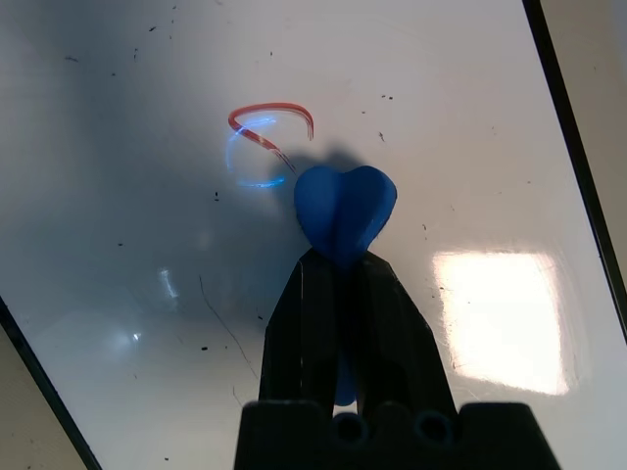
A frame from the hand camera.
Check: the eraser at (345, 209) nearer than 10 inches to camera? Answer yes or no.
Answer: Yes.
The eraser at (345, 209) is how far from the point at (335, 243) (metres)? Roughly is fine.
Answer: 0.01 metres.
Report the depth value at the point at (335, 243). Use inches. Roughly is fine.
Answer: 5 inches.
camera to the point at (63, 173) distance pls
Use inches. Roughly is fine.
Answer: 5 inches.
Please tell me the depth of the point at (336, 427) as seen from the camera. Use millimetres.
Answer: 62 millimetres.
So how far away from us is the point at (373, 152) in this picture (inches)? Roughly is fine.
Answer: 5 inches.
